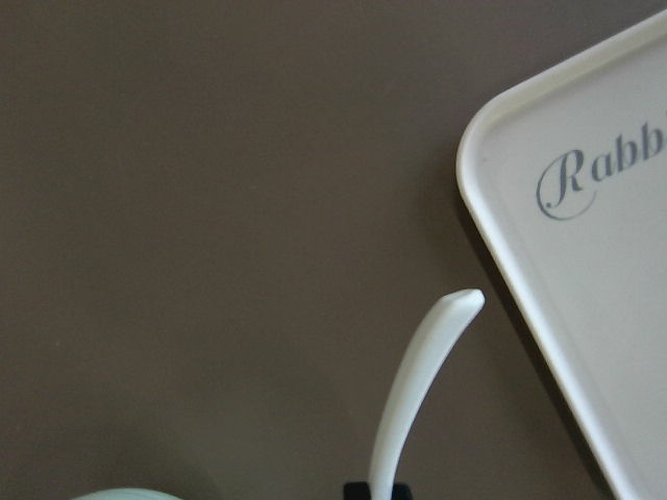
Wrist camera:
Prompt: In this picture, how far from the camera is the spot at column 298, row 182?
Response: Roughly 23.3 cm.

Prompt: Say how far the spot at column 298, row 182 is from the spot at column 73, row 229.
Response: Roughly 12.4 cm.

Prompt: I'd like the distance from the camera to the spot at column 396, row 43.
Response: Its depth is about 22.2 cm.

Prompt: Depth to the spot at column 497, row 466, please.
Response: Looks like 22.7 cm.

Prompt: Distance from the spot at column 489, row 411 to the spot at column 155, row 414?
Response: About 16.9 cm.

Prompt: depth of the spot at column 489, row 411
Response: The spot at column 489, row 411 sits about 22.6 cm away.

